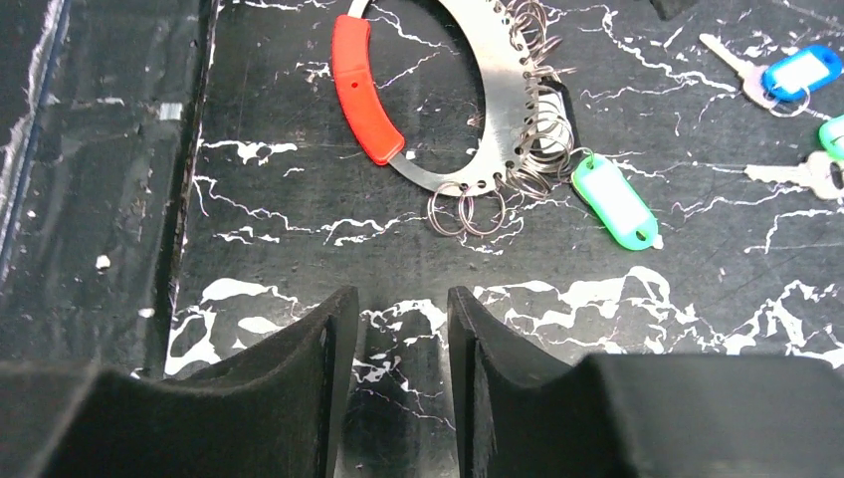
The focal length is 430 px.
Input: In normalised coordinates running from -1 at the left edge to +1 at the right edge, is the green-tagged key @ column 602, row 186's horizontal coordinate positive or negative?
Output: positive
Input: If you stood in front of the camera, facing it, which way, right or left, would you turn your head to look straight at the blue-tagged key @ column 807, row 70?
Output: left
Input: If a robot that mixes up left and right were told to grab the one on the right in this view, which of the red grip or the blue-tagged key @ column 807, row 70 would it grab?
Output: the red grip
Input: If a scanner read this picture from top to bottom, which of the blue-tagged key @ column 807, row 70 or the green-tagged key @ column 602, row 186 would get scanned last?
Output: the green-tagged key
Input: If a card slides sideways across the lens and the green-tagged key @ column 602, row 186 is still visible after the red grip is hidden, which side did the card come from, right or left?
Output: left
